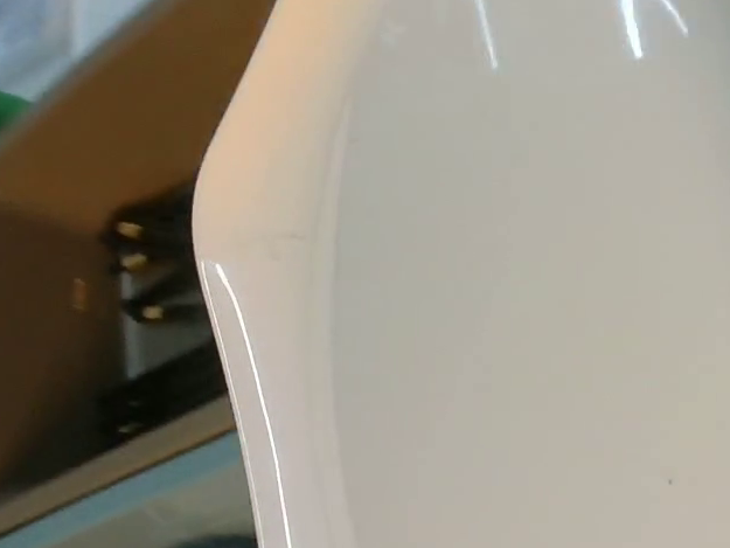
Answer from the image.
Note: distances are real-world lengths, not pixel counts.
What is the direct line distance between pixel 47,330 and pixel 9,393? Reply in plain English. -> A straight line from pixel 47,330 to pixel 9,393 would be 47 mm long.
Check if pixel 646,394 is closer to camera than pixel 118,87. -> yes
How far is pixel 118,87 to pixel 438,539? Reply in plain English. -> The direct distance between pixel 118,87 and pixel 438,539 works out to 446 mm.
